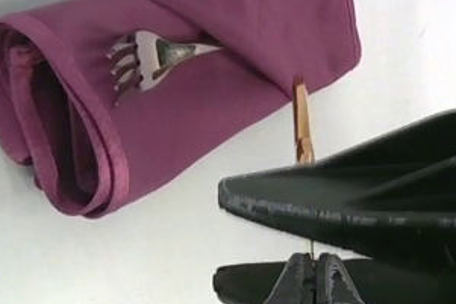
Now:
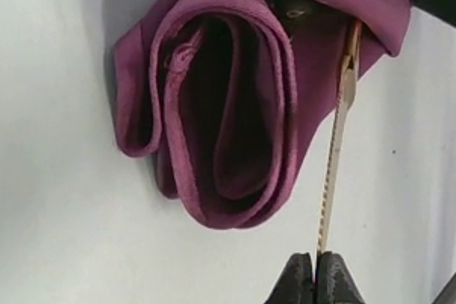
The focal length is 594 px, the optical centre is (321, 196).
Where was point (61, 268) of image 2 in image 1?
[49, 244]
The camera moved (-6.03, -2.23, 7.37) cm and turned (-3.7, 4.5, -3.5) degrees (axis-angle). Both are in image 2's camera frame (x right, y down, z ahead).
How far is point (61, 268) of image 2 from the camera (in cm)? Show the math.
Match in image 1: (49, 244)
Lens distortion: small
Corrected for the turn = (49, 244) rotated by (3.7, -4.5, 3.5) degrees = (-10, 188)
Shift in y = 188 - 268 = -80 px
Pixels from centre = 188 - 196 = -8 px
Depth = (focal length × move down - pixels from centre × move ahead) / shift = (594 × (-2.23) - (-8) × 7.37) / (-80) = (-1324.62 - (-58.96)) / (-80) = -1265.66 / (-80) = 15.8 cm
